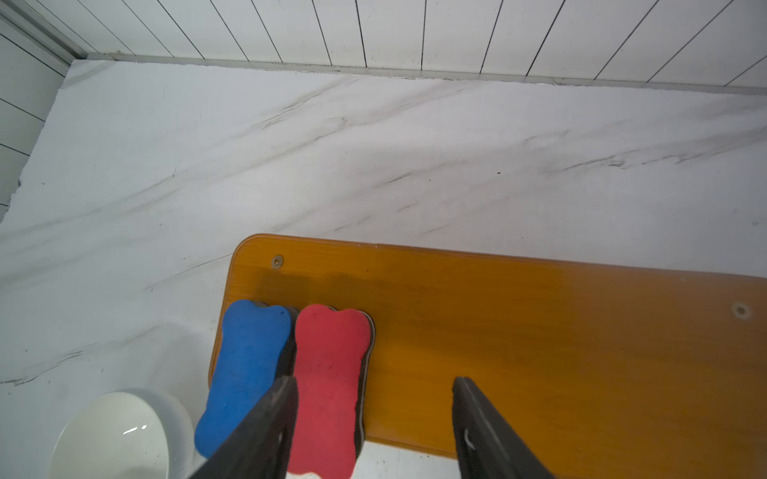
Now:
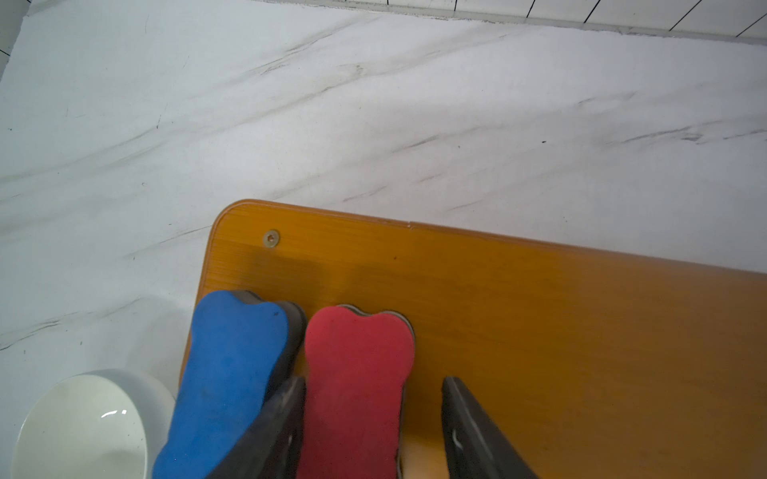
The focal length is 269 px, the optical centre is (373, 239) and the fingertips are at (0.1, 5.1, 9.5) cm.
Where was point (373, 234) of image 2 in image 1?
[351, 254]
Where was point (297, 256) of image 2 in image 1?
[296, 273]
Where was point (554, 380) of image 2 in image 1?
[488, 352]
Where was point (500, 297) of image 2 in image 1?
[445, 294]
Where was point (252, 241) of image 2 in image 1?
[263, 264]
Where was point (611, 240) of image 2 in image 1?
[560, 251]
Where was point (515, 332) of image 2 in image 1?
[458, 319]
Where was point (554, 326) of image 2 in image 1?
[484, 313]
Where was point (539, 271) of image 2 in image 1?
[472, 273]
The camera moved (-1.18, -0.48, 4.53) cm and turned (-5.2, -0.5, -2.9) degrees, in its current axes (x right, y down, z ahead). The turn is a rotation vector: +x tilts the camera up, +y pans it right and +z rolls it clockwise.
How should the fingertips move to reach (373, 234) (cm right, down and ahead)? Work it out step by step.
Match in image 1: (351, 254)
Lens distortion: small
With the camera's turn undone = (351, 254) rotated by (5.2, 0.5, 2.9) degrees = (353, 229)
Parallax in x = 353 − 373 = -20 px
Pixels from centre = 353 − 373 = -20 px
Depth = (focal length × move right − pixels from centre × move ahead) / parallax = (269 × (-1.18) − (-20) × 4.53) / (-20) = (-317.42 − (-90.6)) / (-20) = -226.82 / (-20) = 11.3 cm
Right of the camera = (x − centre x) × depth / focal length = (373 − 373) × 11.3 / 269 = 0.0 cm
Down from the camera = (y − centre y) × depth / focal length = (234 − 239) × 11.3 / 269 = -0.2 cm
Offset = (right, down, depth) − fingertips = (0.0, -0.2, 11.3) − (0.1, 5.1, 9.5) = (-0.1, -5.3, 1.8) cm
Between the fingers? no
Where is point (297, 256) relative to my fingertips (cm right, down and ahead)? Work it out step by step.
Match in image 1: (296, 273)
Lens distortion: small, but non-square pixels can throw off triangulation
Depth ≈ 12.1 cm
Right of the camera = (x − centre x) × depth / focal length = (297 − 373) × 12.1 / 269 = -3.4 cm
Down from the camera = (y − centre y) × depth / focal length = (256 − 239) × 12.1 / 269 = 0.8 cm
Offset = (right, down, depth) − fingertips = (-3.4, 0.8, 12.1) − (0.1, 5.1, 9.5) = (-3.5, -4.3, 2.6) cm
Between the fingers? no
